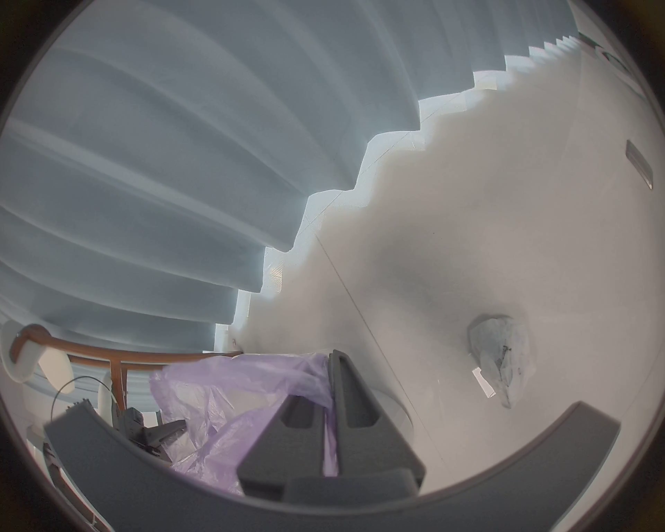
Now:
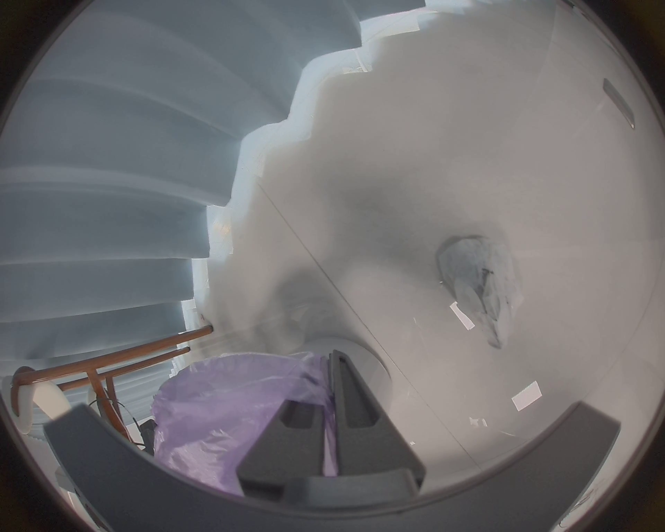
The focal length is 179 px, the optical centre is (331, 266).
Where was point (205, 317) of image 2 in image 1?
[237, 343]
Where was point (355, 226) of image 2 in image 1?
[401, 294]
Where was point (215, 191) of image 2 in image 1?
[276, 236]
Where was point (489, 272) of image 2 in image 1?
[508, 349]
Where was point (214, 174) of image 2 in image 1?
[281, 223]
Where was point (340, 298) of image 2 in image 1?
[379, 354]
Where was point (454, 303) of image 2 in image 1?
[477, 370]
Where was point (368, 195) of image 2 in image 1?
[416, 270]
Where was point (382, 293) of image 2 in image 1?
[417, 355]
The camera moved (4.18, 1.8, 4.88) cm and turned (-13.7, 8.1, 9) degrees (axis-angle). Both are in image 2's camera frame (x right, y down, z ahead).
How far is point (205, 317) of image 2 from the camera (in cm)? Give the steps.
Match in image 1: (237, 343)
Lens distortion: too large to triangulate
Depth by eye ≈ 50.1 cm
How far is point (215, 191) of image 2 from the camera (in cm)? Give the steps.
Match in image 1: (276, 236)
Lens distortion: too large to triangulate
Depth by eye ≈ 30.5 cm
